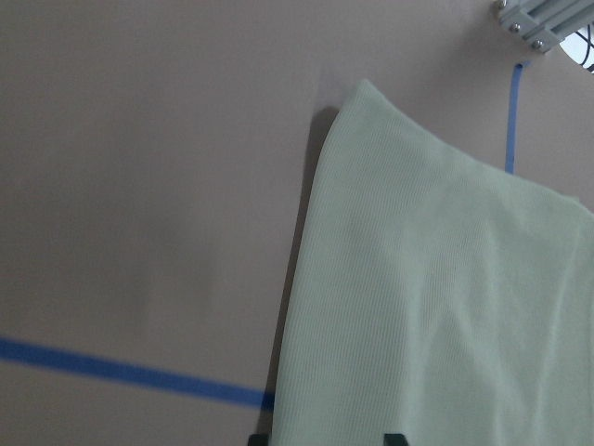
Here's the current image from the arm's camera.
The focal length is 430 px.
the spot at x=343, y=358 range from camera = 264mm
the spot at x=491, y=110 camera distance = 382mm
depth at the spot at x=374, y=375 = 268mm
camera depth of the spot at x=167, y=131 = 250mm
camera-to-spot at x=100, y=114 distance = 235mm
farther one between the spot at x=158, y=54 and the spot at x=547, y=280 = the spot at x=547, y=280
